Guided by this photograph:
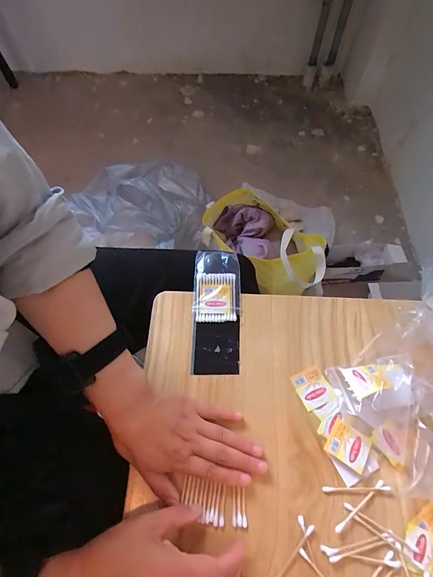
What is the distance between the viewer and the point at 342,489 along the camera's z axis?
32.4 cm

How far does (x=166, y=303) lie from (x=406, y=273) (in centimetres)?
86.5

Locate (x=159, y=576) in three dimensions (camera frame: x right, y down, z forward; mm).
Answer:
(-47, 237, 253)

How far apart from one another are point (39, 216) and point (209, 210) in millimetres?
668

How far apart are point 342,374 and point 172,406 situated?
0.673ft

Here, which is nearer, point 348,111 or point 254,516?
point 254,516

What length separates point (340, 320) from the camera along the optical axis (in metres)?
0.412

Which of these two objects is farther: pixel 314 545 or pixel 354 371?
pixel 354 371

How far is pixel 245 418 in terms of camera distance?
0.360 metres

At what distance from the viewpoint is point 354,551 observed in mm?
301

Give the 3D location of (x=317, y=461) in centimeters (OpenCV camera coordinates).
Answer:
(11.1, 19.0, 33.9)

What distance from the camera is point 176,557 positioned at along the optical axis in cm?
26.2

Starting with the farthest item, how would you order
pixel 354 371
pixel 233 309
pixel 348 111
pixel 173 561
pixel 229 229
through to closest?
pixel 348 111 → pixel 229 229 → pixel 233 309 → pixel 354 371 → pixel 173 561

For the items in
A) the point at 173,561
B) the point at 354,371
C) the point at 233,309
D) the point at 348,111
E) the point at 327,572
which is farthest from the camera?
the point at 348,111

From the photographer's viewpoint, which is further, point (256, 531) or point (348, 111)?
point (348, 111)

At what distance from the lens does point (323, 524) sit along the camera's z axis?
1.023 feet

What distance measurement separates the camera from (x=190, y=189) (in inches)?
41.07

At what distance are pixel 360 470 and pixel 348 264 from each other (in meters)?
0.784

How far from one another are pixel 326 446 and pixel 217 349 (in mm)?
163

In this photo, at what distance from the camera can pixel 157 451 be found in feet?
1.012

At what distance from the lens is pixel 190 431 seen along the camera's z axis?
0.325 metres

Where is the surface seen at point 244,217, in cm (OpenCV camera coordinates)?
(8.2, -20.6, 89.5)

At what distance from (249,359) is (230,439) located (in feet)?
0.310
